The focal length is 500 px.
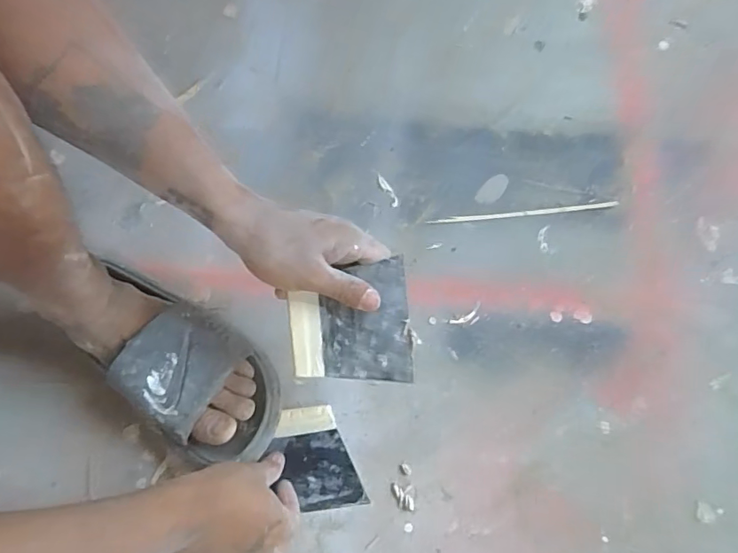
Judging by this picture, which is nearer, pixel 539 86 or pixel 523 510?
pixel 523 510

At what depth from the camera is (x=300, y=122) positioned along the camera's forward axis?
1.968 ft

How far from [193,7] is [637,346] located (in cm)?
69.4

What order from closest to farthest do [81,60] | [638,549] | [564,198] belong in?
[81,60] → [638,549] → [564,198]

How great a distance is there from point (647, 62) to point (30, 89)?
2.210 feet

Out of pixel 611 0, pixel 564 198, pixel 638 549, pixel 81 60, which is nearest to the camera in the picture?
pixel 81 60

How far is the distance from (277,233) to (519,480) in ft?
1.15

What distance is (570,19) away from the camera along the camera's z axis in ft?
2.14

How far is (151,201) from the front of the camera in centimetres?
56.3

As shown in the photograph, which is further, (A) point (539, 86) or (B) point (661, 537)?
(A) point (539, 86)

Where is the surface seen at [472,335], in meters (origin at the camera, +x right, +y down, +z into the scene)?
(0.113, 0.065, 0.546)

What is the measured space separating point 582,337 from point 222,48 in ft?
1.86

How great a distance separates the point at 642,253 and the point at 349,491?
420mm

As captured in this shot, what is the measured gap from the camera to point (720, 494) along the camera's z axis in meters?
0.51

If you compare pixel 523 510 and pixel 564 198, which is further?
pixel 564 198

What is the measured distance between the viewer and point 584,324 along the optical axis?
1.801 feet

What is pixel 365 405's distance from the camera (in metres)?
0.52

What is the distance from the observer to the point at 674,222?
1.915 ft

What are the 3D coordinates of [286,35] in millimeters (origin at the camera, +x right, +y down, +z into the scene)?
(-105, -305, 630)

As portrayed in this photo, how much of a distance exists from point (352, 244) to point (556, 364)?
28.7 centimetres

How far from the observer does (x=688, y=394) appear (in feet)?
1.75

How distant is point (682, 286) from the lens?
1.855 ft

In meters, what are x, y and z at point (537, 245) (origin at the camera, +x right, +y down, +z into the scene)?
(0.194, -0.036, 0.574)
